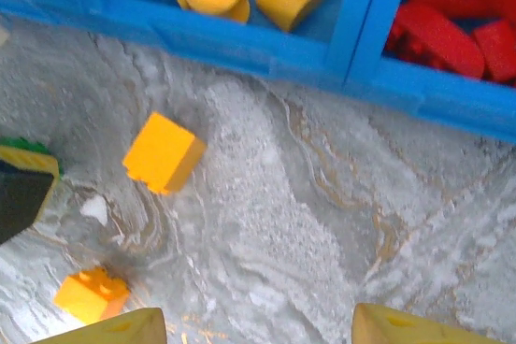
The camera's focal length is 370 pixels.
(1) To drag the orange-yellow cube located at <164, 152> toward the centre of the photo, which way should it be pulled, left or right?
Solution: right
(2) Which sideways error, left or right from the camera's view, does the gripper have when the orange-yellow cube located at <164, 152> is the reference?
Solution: right
